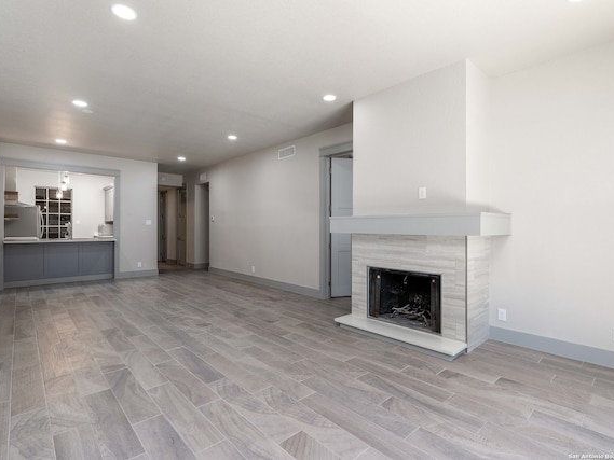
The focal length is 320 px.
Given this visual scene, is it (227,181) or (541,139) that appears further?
(227,181)

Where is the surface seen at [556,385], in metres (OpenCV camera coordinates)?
(1.82, 1.13, 2.31)

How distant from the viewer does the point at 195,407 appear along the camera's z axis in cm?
206

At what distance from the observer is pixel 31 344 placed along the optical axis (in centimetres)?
324

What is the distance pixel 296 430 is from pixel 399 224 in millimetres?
1988

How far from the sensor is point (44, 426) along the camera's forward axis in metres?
1.89

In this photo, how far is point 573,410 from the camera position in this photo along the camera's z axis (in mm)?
1985

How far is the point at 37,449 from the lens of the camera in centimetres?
168

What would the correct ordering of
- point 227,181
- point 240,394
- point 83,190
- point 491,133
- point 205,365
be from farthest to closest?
point 83,190, point 227,181, point 491,133, point 205,365, point 240,394

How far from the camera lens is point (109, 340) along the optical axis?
330 cm

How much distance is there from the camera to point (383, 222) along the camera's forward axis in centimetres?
324

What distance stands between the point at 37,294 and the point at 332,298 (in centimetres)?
500

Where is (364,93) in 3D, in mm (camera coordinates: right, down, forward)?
(655, -1562, 3674)

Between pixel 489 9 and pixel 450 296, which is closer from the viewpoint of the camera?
pixel 489 9

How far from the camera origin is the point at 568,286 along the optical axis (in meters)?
2.83

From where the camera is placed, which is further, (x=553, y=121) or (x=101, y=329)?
(x=101, y=329)

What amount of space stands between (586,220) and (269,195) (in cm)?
486

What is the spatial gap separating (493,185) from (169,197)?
386 inches

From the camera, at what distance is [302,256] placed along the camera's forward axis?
18.4 feet

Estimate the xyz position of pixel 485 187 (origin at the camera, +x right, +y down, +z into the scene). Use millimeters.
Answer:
(1804, -426, 3230)

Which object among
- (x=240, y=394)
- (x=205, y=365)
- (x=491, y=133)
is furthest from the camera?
(x=491, y=133)

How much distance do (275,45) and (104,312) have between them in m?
3.96

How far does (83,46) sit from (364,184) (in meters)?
2.92
